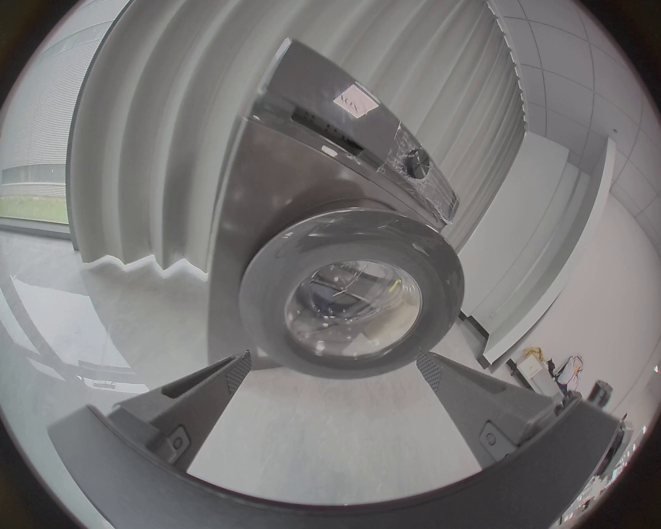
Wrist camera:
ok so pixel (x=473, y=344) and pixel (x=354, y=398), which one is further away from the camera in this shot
Pixel (x=473, y=344), it's more distant.
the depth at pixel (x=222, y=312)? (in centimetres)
Estimated at 33.7 centimetres.
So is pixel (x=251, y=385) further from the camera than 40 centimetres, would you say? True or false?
True.
